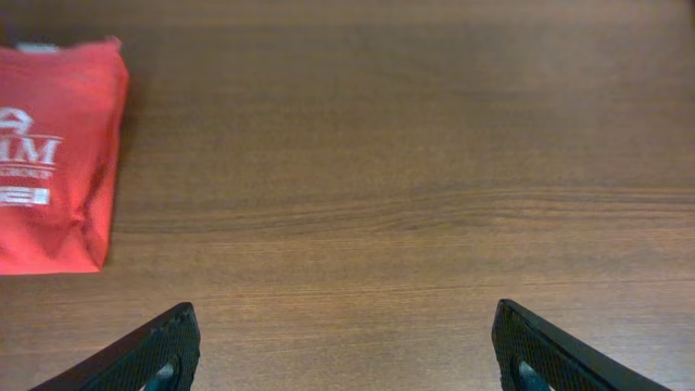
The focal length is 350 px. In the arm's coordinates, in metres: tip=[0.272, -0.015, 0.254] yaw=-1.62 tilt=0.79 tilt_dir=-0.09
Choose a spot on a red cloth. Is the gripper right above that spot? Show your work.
Red cloth: at (63, 86)
Going straight down, the gripper lands at: (336, 318)
Gap right in the image: about -0.279 m
Gap up in the image: about 0.217 m
Image right, in the arm's axes = (cos(yaw), sin(yaw)) = (cos(-1.62), sin(-1.62)) = (-0.049, -0.999)
Image up, in the arm's axes = (-sin(yaw), cos(yaw)) = (0.999, -0.049)
Move = gap right * image right + gap up * image up = -0.279 * (-0.049, -0.999) + 0.217 * (0.999, -0.049) = (0.230, 0.268) m
Goal = tip + move = (0.272, -0.015) + (0.230, 0.268) = (0.502, 0.253) m
Distance to move = sqrt(0.230^2 + 0.268^2) = 0.353 m
Lined up (within 0.02 m)? 0.353 >= 0.02, so no
